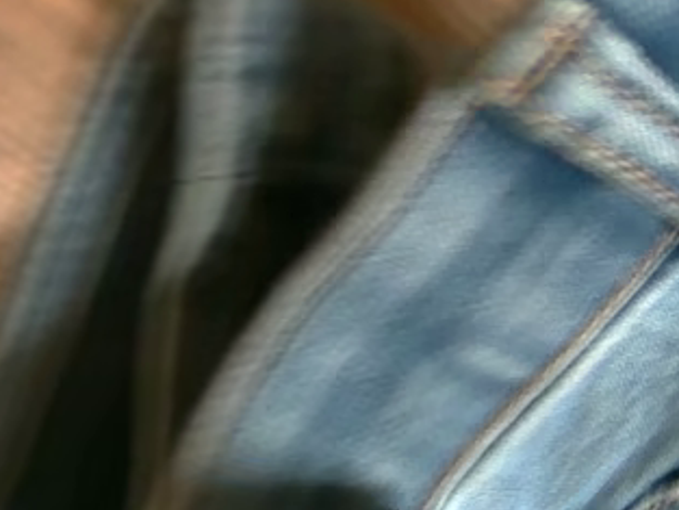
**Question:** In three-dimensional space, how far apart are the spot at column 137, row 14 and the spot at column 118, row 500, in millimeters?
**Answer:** 86

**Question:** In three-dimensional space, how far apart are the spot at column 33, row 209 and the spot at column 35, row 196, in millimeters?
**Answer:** 2

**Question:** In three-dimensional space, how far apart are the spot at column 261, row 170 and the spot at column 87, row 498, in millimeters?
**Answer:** 67

